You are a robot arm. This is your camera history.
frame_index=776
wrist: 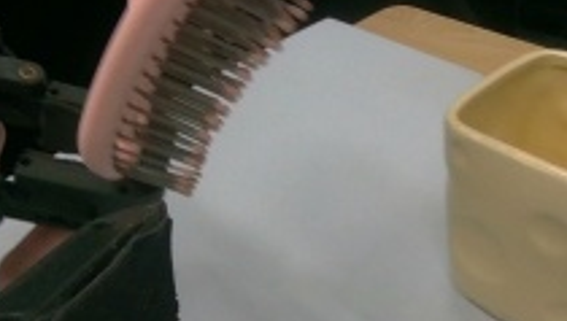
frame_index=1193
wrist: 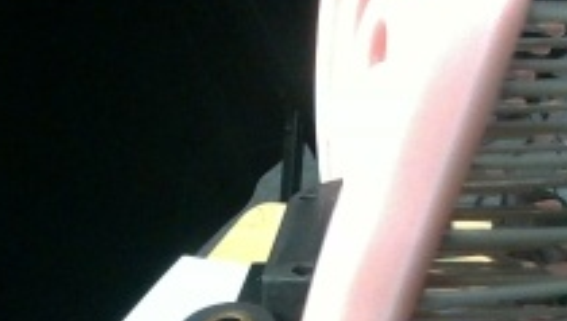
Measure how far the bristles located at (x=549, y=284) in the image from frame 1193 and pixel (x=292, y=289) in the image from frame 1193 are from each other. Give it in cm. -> 3.3 centimetres
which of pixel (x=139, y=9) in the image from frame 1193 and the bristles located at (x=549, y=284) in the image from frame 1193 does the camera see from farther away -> pixel (x=139, y=9) in the image from frame 1193
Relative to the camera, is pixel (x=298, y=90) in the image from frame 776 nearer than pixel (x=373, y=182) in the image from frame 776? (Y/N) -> N
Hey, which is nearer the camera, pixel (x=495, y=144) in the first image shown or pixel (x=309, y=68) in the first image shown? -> pixel (x=495, y=144) in the first image shown
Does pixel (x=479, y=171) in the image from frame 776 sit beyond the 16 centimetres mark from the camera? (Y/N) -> Y
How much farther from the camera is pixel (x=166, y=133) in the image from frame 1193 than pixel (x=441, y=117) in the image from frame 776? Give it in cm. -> 85.6 centimetres
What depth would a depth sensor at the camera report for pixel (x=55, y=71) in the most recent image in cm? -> 111.8 centimetres
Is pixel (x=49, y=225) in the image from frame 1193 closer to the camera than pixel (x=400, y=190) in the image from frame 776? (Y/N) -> N
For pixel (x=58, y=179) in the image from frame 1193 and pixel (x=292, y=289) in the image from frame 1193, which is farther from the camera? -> pixel (x=58, y=179) in the image from frame 1193
